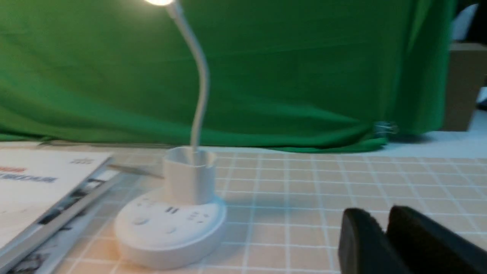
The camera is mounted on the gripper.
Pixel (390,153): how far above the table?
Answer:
It's 0 millimeters up.
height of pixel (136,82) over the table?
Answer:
It's 120 millimeters up.
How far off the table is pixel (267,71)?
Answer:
Its height is 140 millimeters.
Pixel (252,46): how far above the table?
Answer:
It's 184 millimeters up.
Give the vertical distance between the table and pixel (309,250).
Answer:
It's 0 millimeters up.
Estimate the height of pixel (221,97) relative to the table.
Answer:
Its height is 91 millimeters.
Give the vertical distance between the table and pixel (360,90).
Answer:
It's 107 millimeters up.
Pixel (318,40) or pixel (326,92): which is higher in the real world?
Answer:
Pixel (318,40) is higher.
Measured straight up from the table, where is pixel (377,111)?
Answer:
It's 67 millimeters up.
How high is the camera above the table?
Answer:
It's 270 millimeters up.
